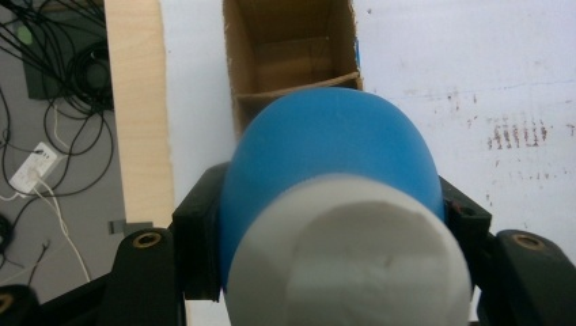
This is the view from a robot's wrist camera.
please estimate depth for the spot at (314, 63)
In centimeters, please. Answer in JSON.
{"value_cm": 37.9}
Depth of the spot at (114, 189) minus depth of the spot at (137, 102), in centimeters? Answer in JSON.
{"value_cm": 69.7}
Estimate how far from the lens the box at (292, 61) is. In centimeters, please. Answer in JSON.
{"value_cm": 38.1}
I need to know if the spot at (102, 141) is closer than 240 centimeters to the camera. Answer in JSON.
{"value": true}
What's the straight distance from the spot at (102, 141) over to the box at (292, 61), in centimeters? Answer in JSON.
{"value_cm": 101.5}
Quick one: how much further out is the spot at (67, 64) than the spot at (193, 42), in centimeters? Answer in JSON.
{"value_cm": 65.7}
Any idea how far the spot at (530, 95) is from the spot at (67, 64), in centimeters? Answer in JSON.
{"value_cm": 132.8}
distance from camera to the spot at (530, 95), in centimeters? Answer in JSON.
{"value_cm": 36.7}
